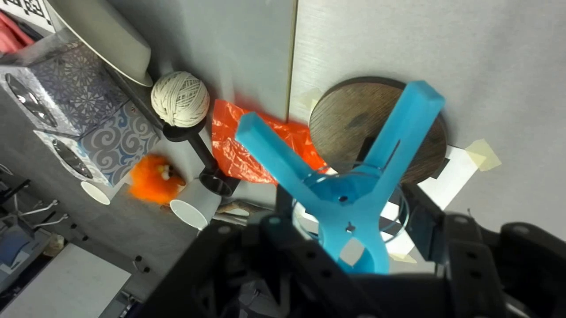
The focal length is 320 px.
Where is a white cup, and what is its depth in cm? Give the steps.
Pixel: (195, 204)
Opposite edges: (181, 192), (212, 217)
Span in the image = √((212 − 181)² + (217 − 192)²) = 40 px
True span ≈ 8.0 cm
Depth = focal length × true span / span in the image = 320 × 8.0 / 40 = 64.0 cm
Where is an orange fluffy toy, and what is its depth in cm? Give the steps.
Pixel: (156, 179)
Opposite edges: (138, 198), (170, 165)
Span in the image = √((170 − 138)² + (198 − 165)²) = 46 px
True span ≈ 9.8 cm
Depth = focal length × true span / span in the image = 320 × 9.8 / 46 = 68.2 cm
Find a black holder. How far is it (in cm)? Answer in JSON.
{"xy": [221, 183], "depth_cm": 60.3}
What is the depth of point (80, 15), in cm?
38.7
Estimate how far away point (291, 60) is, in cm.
38.7
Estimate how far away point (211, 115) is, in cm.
50.7
